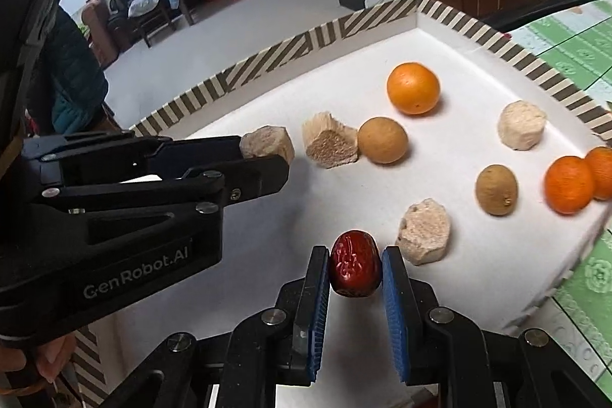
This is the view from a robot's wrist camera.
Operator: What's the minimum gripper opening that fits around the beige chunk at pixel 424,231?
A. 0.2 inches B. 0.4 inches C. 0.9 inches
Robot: C. 0.9 inches
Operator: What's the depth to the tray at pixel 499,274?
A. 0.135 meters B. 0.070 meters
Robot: A. 0.135 meters
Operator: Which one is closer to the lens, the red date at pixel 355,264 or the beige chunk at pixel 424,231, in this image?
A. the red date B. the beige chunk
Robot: A. the red date
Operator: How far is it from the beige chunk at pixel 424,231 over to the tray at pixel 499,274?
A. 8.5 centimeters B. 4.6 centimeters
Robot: B. 4.6 centimeters
